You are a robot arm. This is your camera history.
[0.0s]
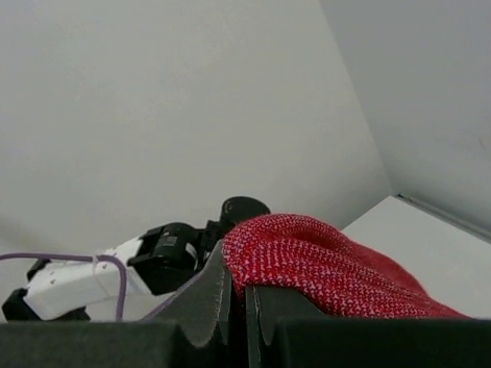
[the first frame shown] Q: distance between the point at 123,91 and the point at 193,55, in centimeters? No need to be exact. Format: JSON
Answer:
{"estimate_cm": 16}
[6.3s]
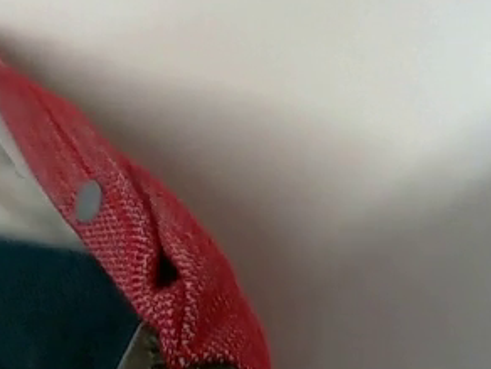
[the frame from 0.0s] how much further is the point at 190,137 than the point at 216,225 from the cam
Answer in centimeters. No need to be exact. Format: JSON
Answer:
{"estimate_cm": 46}
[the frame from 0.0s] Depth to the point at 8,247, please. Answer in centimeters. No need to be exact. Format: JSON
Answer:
{"estimate_cm": 85}
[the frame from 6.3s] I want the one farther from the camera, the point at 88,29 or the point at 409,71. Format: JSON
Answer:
{"estimate": "point at 88,29"}
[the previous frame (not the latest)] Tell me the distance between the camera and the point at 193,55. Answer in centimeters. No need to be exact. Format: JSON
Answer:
{"estimate_cm": 86}
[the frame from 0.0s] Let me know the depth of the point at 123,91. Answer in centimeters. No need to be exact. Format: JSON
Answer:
{"estimate_cm": 83}
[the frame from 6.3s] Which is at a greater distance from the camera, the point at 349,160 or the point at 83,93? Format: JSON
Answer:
{"estimate": "point at 83,93"}
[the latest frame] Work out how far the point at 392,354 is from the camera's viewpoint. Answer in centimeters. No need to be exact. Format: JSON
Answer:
{"estimate_cm": 24}
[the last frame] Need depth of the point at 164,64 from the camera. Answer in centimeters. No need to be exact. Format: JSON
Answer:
{"estimate_cm": 29}
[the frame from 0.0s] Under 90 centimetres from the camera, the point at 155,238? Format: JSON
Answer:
{"estimate": true}
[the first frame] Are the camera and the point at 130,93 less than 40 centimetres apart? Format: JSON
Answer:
{"estimate": false}
